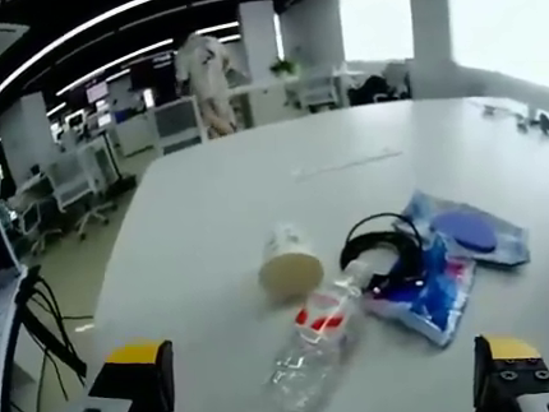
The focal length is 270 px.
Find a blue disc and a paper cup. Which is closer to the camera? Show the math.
Blue disc: pixel (469, 228), depth ≈ 37.1 cm
Paper cup: pixel (293, 269), depth ≈ 30.6 cm
Comparison: 30.6 < 37.1
Closer: paper cup
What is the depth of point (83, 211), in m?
2.195
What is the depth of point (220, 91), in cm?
231.9
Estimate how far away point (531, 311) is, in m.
0.246
